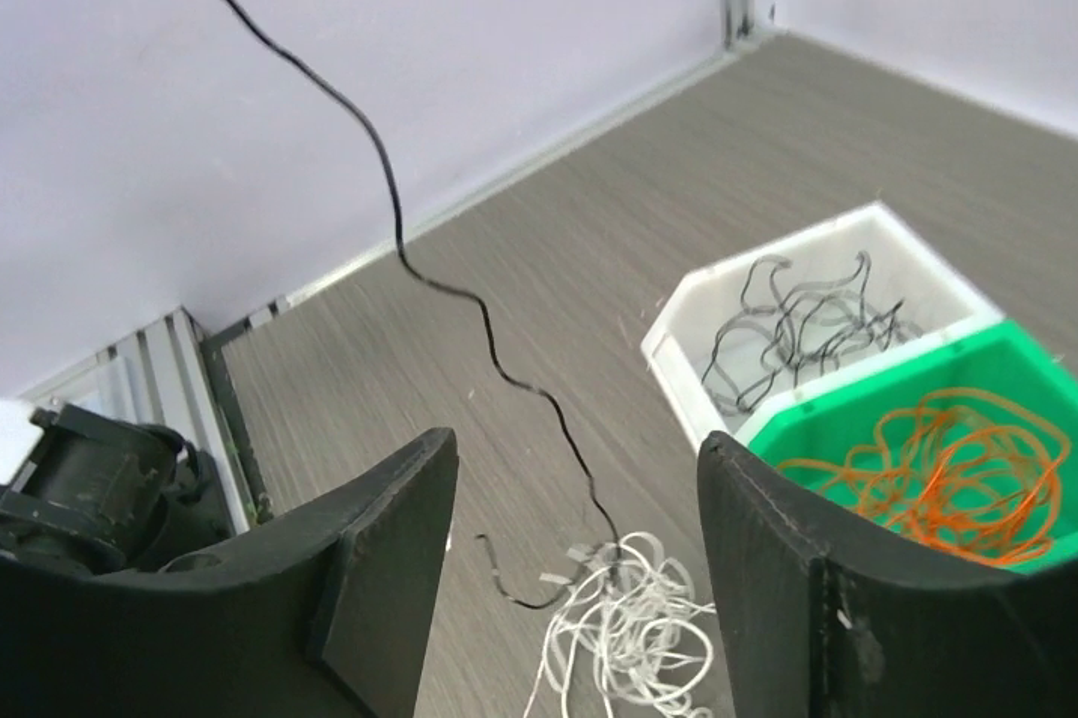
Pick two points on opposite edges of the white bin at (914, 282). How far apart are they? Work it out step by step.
Real size ≈ 18.6 cm
Opposite edges: (661, 385), (936, 253)
Size in the image = sqrt((936 - 661)^2 + (385 - 253)^2) = 305 px
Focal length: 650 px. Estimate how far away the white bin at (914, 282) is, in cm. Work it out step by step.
Distance from the camera = focal length * real size / size in the image = 650 * 18.6 / 305 = 39.6 cm
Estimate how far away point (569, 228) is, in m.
0.609
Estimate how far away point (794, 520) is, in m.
0.091
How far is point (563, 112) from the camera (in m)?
0.771
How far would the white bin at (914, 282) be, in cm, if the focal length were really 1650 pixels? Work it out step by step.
Distance from the camera = focal length * real size / size in the image = 1650 * 18.6 / 305 = 100.6 cm
